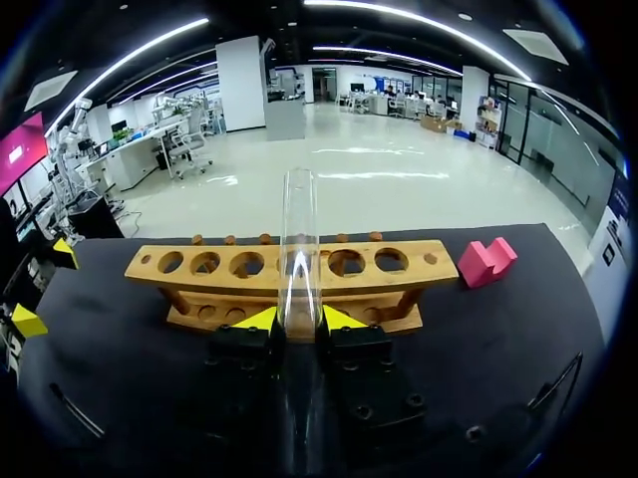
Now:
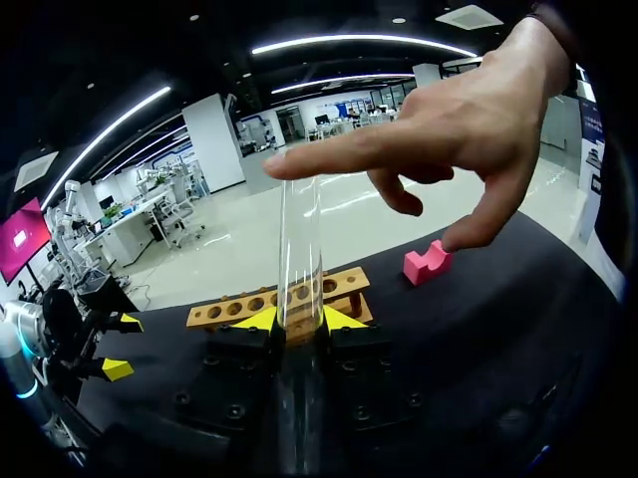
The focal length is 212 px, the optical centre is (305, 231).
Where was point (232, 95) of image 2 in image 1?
[272, 40]
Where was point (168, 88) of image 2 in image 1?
[207, 20]
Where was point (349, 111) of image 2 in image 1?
[387, 87]
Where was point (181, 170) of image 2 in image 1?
[202, 104]
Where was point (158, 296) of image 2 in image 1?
[147, 225]
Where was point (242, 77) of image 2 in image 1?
[287, 25]
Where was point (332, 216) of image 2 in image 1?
[346, 182]
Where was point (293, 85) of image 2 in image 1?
[337, 46]
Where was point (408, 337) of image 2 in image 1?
[459, 359]
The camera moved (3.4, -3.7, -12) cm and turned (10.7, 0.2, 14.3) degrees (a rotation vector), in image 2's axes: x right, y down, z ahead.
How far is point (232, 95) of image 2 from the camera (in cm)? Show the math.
In image 1: (272, 40)
Lens distortion: too large to triangulate
Depth by eye ≈ 412.8 cm
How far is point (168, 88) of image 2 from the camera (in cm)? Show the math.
In image 1: (207, 20)
Lens distortion: too large to triangulate
Depth by eye ≈ 243.8 cm
